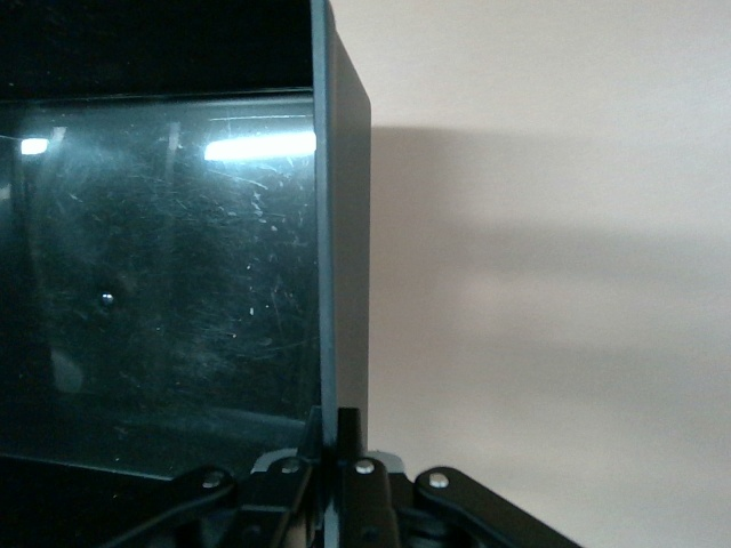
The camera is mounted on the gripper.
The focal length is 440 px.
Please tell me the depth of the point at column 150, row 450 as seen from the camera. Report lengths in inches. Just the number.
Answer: 10.5
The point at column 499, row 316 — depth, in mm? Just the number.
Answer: 302
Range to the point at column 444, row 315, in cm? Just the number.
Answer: 30.7
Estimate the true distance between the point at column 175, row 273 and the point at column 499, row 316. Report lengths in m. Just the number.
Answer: 0.208
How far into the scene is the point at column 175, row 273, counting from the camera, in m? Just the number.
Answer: 0.248
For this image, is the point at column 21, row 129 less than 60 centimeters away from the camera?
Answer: yes
